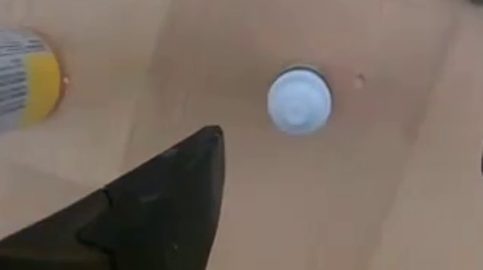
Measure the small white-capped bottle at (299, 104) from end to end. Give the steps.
Real span ≈ 1.8 cm
Opposite edges: (299, 67), (299, 133)
Apparent span = 133 - 67 = 66 px
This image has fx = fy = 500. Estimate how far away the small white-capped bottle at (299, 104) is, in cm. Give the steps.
Depth = focal length * real span / apparent span = 500 * 1.8 / 66 = 13.6 cm
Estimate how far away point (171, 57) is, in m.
0.17
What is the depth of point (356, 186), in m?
0.17
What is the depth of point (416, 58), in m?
0.17
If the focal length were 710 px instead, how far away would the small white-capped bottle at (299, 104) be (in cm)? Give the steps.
Depth = focal length * real span / apparent span = 710 * 1.8 / 66 = 19.4 cm
